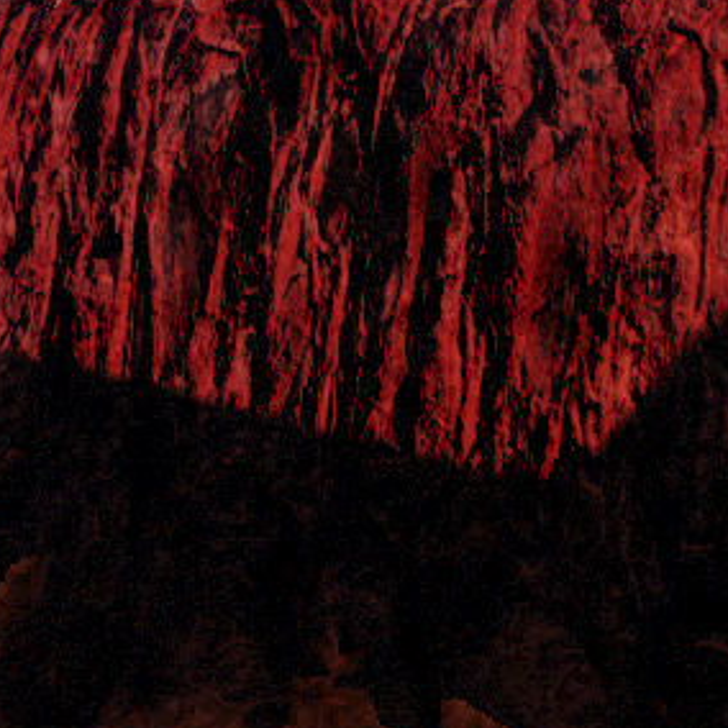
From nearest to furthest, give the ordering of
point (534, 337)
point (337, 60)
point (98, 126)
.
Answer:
point (534, 337) → point (337, 60) → point (98, 126)

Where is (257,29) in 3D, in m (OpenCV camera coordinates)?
(-0.71, -2.30, 5.76)

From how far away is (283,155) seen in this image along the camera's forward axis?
545 centimetres

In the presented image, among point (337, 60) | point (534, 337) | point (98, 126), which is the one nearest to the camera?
point (534, 337)

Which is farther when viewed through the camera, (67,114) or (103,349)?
(67,114)

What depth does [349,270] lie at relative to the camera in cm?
513

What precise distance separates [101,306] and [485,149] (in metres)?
2.81

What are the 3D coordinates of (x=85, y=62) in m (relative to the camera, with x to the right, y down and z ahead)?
(-2.03, -2.22, 6.27)

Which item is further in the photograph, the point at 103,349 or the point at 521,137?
the point at 103,349

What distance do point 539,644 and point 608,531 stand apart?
678 mm

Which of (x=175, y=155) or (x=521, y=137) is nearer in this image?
(x=521, y=137)

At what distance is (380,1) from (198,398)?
290cm

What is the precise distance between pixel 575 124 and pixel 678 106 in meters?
0.58

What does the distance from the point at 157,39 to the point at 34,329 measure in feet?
7.32

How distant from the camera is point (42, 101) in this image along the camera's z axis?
21.1 ft

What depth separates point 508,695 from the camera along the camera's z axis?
3758 millimetres

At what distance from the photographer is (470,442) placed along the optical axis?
460 centimetres

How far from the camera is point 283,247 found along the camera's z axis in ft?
17.4

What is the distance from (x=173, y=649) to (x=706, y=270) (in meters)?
3.42

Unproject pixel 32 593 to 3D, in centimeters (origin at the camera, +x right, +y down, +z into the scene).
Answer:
(-189, 133, 485)

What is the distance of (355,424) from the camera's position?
4901 millimetres

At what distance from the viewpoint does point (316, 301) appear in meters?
5.20

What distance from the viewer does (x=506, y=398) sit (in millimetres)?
4576
